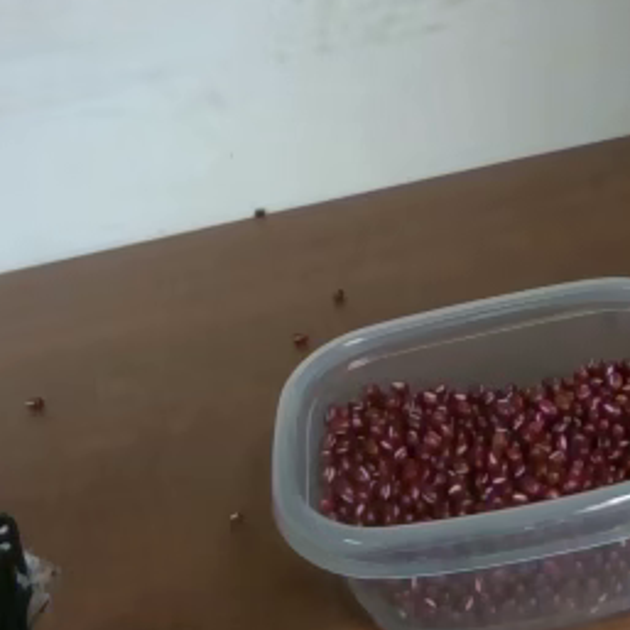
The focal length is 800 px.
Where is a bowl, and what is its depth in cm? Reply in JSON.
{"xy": [533, 567], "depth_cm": 24.0}
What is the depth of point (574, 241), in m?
0.51
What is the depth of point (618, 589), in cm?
25.7
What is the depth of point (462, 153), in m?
0.63
